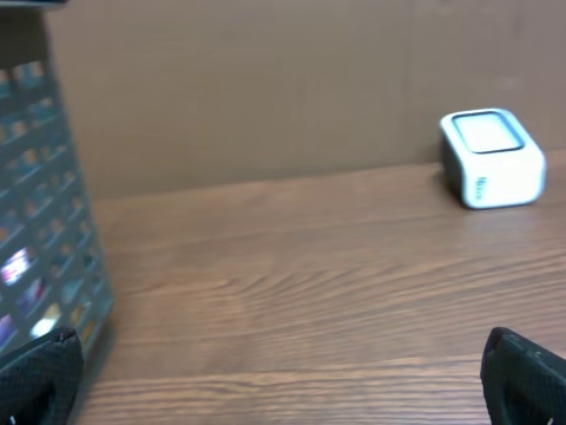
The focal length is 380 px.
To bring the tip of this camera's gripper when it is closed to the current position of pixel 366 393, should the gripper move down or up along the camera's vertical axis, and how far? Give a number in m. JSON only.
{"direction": "down", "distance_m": 0.097}

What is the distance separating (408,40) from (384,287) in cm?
36.9

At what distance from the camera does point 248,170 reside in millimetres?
649

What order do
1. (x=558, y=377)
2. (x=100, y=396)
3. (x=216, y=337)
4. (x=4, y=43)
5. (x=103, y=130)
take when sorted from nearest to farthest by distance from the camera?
(x=558, y=377), (x=4, y=43), (x=100, y=396), (x=216, y=337), (x=103, y=130)

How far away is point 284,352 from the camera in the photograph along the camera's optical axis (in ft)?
1.049

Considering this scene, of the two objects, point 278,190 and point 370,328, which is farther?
point 278,190

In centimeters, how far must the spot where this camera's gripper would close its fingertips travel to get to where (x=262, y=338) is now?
25.3

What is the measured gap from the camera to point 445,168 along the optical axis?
1.801 feet

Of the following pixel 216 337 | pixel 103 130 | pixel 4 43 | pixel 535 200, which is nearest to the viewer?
pixel 4 43

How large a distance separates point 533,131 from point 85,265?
0.650m

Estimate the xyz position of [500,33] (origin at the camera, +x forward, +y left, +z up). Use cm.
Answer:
(53.8, -30.5, 25.0)

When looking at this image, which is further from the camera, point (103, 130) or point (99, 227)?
point (103, 130)

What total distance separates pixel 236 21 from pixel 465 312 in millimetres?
470

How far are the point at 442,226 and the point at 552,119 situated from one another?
0.309 metres

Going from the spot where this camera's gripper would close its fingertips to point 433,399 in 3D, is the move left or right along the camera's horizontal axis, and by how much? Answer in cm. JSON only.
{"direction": "right", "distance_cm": 10.8}

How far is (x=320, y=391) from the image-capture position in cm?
28.4

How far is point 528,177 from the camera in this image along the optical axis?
0.457m

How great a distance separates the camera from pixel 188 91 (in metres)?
0.589

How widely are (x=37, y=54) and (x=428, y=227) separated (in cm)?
41.5

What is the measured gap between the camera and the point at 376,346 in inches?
12.34

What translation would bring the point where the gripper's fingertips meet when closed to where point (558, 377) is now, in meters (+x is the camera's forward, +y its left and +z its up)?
(-0.026, -0.052, 0.005)

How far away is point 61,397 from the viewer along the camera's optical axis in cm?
8.7

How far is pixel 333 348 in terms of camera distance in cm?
31.7

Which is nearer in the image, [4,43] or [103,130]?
[4,43]

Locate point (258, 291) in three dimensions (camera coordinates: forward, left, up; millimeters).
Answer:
(393, 25, -81)

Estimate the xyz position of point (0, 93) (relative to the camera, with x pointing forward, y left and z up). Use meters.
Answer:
(0.212, 0.161, 0.067)

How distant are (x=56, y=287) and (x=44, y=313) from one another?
0.072 feet
